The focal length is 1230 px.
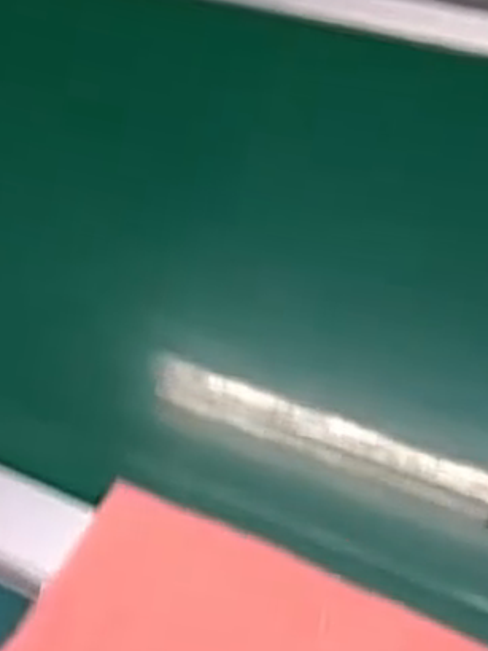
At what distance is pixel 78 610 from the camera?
0.449 meters

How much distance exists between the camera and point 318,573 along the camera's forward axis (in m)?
0.465

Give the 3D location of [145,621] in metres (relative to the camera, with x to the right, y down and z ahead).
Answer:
(-0.036, 0.107, 0.446)

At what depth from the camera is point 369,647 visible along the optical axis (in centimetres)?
43.9

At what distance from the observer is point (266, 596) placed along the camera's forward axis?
1.503 feet

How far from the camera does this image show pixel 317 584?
1.515ft

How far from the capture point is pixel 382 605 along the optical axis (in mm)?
453

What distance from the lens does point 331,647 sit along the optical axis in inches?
17.32

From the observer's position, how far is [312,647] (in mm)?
440

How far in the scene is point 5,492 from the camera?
516mm

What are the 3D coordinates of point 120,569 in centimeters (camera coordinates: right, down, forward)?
(-4.7, 9.2, 46.5)
